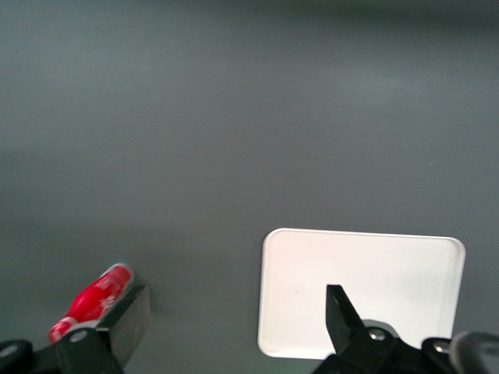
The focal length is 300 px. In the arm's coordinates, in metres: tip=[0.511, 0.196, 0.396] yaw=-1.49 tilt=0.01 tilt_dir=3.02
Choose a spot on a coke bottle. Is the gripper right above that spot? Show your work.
Coke bottle: at (93, 300)
Where the gripper would land: (249, 186)
Error right in the image: about -0.246 m
Error up in the image: about -0.162 m
Image right, in the arm's axes = (cos(yaw), sin(yaw)) = (cos(-1.49), sin(-1.49)) = (0.081, -0.997)
Image up, in the arm's axes = (-sin(yaw), cos(yaw)) = (0.997, 0.081)
Move = error right * image right + error up * image up = -0.246 * (0.081, -0.997) + (-0.162) * (0.997, 0.081) = (-0.181, 0.232) m
New position = tip + move = (0.511, 0.196) + (-0.181, 0.232) = (0.330, 0.428) m
Distance to move = sqrt((-0.181)^2 + 0.232^2) = 0.294 m
Lined up (within 0.02 m)? 0.294 >= 0.02, so no
